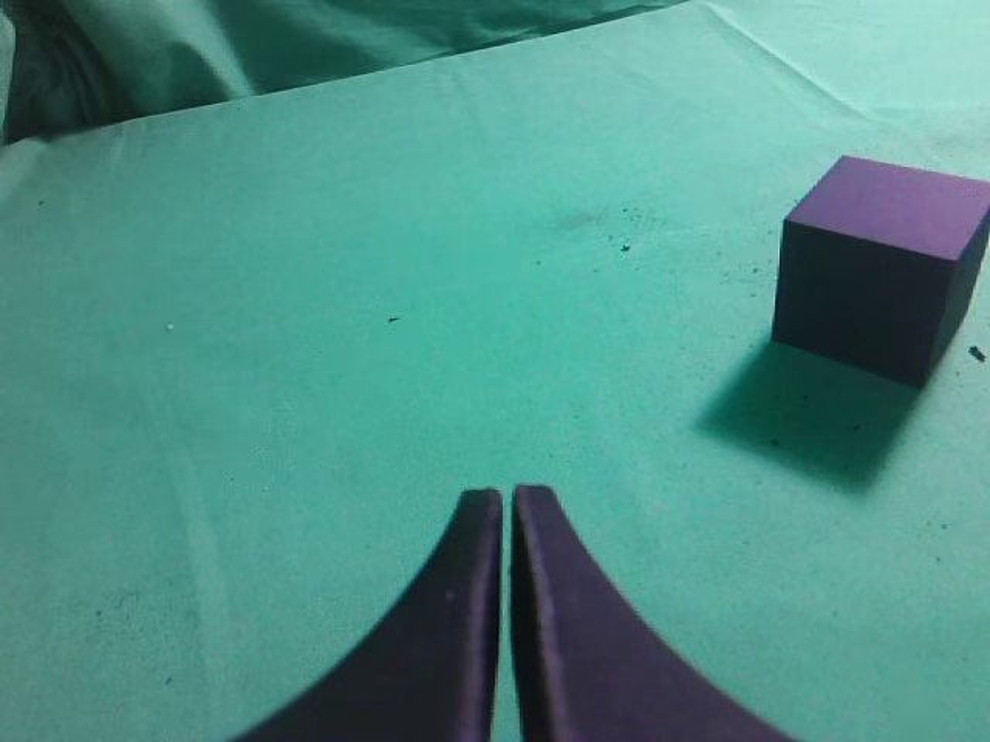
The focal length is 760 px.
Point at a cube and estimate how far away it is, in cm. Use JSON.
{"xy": [882, 285], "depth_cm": 28.6}
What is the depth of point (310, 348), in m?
0.39
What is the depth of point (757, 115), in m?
0.50
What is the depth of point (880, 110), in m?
0.47
